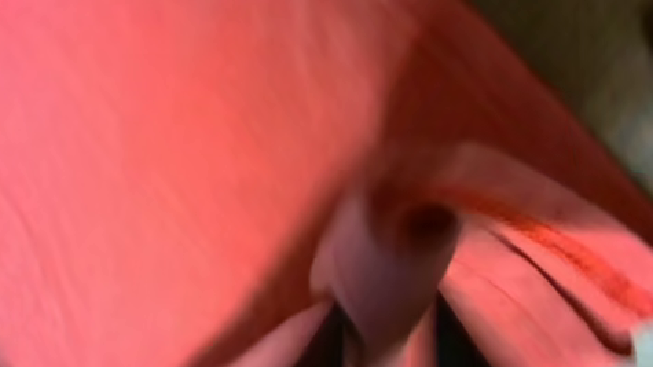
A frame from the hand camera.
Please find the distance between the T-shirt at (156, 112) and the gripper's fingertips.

176 mm

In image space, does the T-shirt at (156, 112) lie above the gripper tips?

yes

